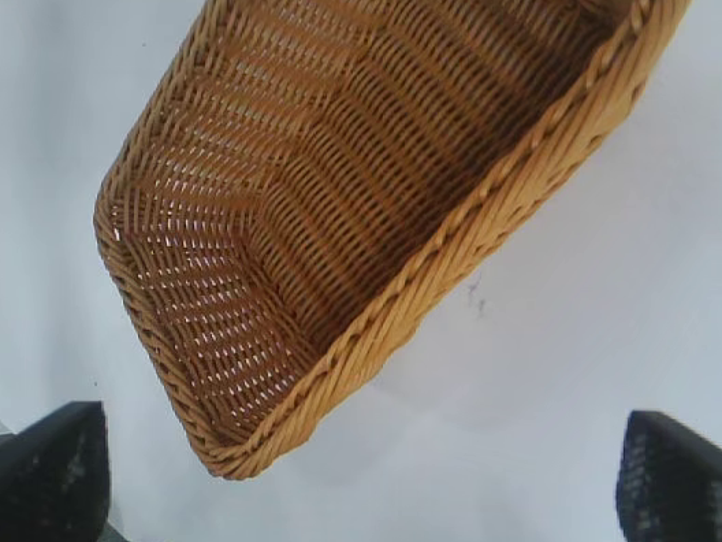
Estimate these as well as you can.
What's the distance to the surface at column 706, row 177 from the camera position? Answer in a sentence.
Seen from the camera, the surface at column 706, row 177 lies at a depth of 270 millimeters.

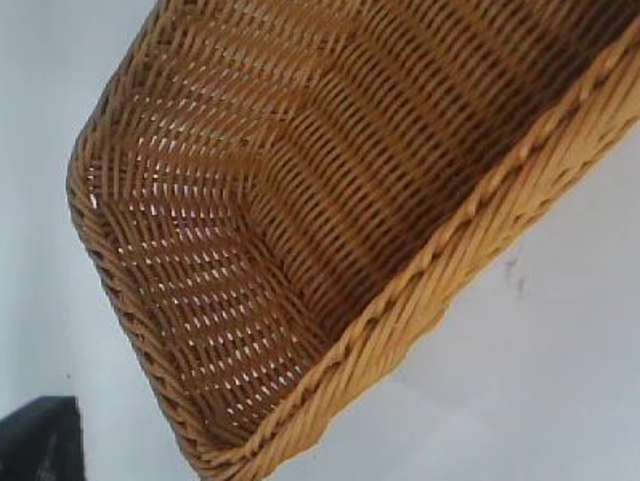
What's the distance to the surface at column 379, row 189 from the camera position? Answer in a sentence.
Seen from the camera, the surface at column 379, row 189 lies at a depth of 372 millimeters.

